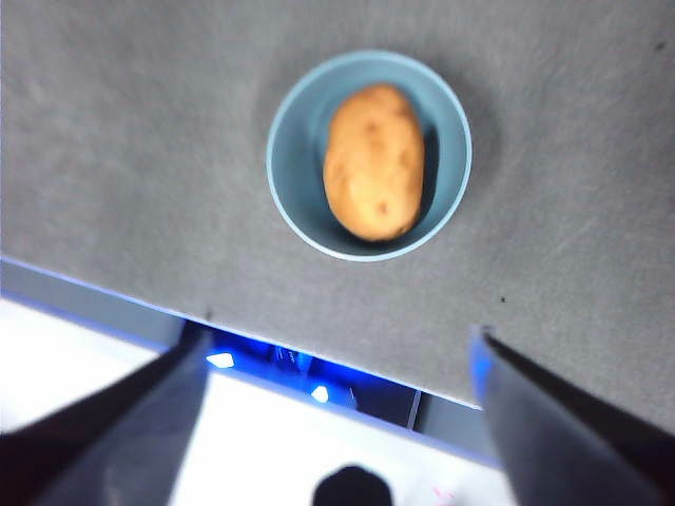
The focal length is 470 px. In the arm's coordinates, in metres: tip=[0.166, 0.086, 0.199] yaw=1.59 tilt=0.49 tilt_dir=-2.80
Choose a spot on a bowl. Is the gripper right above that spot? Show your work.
Bowl: at (290, 158)
Spot straight below the gripper: (391, 315)
Gap right in the picture ≈ -0.062 m
Gap up in the picture ≈ 0.100 m
Picture right, in the arm's axes = (cos(yaw), sin(yaw)) = (cos(1.59), sin(1.59)) = (-0.019, 1.000)
Picture up, in the arm's axes = (-sin(yaw), cos(yaw)) = (-1.000, -0.019)
Move = gap right * picture right + gap up * picture up = -0.062 * (-0.019, 1.000) + 0.100 * (-1.000, -0.019) = (-0.099, -0.064) m
Target = tip + move = (0.166, 0.086) + (-0.099, -0.064) = (0.067, 0.022) m
Distance to move = sqrt((-0.099)^2 + (-0.064)^2) = 0.118 m
Lined up (within 0.02 m)? 0.118 >= 0.02, so no
